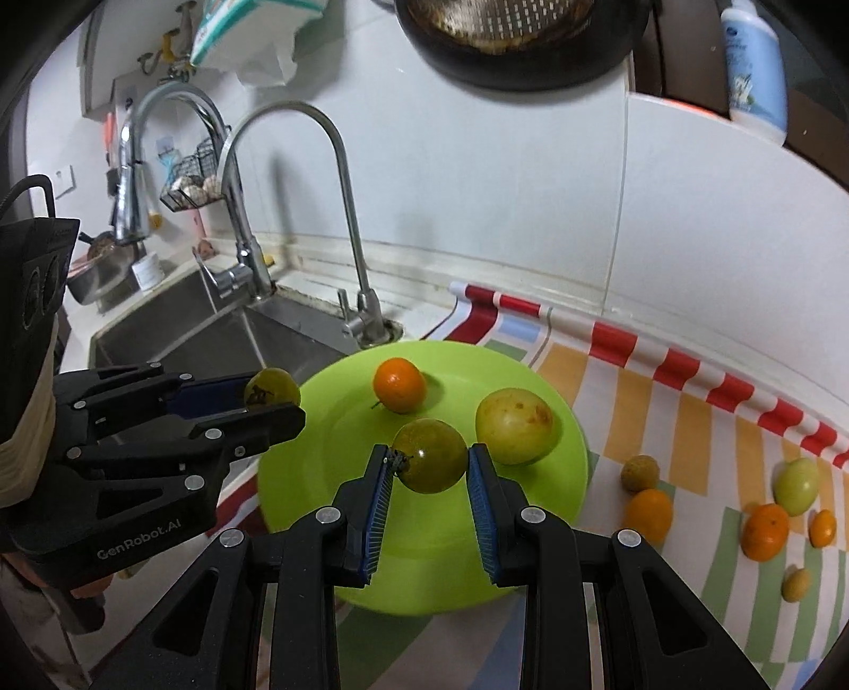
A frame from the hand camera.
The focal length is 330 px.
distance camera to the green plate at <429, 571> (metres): 0.148
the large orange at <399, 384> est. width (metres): 0.041
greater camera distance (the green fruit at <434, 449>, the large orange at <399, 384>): large orange
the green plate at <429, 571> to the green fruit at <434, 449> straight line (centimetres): 9.0
